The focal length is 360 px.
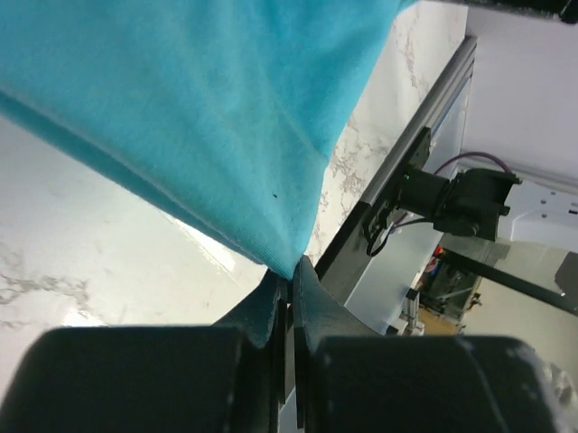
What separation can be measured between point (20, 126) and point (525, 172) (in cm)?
85.5

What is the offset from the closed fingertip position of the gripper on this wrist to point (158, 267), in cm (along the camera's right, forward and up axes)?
(-8.2, 6.8, -1.2)

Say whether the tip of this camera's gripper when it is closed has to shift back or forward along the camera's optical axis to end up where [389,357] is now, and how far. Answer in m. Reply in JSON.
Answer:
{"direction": "back", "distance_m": 0.118}

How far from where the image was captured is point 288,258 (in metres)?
0.134

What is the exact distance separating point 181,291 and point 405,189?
1.175 ft

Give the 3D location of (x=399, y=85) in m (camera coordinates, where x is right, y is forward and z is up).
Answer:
(0.123, 0.413, 0.156)

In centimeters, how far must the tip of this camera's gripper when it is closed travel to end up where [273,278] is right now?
3.5

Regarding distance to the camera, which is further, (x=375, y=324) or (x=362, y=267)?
(x=375, y=324)

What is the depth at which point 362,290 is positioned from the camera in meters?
0.579

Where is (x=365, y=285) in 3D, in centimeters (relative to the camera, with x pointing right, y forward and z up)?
(11.6, 58.0, -11.1)

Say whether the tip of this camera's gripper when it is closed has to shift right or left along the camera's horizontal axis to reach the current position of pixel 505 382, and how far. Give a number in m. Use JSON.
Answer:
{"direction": "right", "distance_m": 0.020}

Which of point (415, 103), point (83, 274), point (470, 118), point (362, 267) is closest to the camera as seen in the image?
point (83, 274)

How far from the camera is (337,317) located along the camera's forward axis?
0.270 ft

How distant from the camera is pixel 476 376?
3.1cm

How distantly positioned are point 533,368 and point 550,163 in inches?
33.00

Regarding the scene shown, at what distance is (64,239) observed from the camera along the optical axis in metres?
0.165

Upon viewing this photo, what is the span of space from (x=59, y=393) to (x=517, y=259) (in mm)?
4424

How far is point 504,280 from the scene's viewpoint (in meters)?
3.608

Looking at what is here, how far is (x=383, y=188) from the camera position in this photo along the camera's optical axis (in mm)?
471

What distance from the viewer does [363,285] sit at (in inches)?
22.64

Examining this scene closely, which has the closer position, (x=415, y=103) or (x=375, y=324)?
(x=415, y=103)

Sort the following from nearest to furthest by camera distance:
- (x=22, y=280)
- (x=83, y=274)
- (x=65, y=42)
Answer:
(x=65, y=42)
(x=22, y=280)
(x=83, y=274)

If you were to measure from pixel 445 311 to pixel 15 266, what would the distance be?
18.606ft

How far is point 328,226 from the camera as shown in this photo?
1.292 feet

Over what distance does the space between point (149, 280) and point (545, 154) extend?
30.39 inches

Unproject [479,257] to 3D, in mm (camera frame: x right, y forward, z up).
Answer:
(2036, 3877, -436)

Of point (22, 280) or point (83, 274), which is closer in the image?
point (22, 280)
